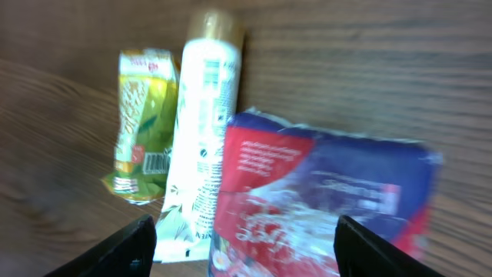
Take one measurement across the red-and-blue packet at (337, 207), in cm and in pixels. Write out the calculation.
Real size ≈ 12.8 cm
Edge pixels: (219, 191), (428, 220)
Apparent size = √((428 - 219)² + (220 - 191)²) = 211 px
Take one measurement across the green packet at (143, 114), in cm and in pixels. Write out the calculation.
Real size ≈ 13.5 cm
Edge pixels: (131, 203), (152, 49)
Apparent size = √((152 - 131)² + (203 - 49)²) = 155 px
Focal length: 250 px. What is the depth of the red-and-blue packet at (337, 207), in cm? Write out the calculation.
Distance from the camera = focal length · real size / apparent size = 250 · 12.8 / 211 = 15.2 cm
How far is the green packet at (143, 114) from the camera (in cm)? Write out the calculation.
Distance from the camera = focal length · real size / apparent size = 250 · 13.5 / 155 = 21.8 cm
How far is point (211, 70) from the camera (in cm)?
18.9
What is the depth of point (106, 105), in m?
0.282
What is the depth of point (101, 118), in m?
0.283
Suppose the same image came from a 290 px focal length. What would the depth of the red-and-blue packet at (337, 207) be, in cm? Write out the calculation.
Distance from the camera = focal length · real size / apparent size = 290 · 12.8 / 211 = 17.6 cm
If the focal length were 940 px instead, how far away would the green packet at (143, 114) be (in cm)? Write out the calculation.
Distance from the camera = focal length · real size / apparent size = 940 · 13.5 / 155 = 81.9 cm
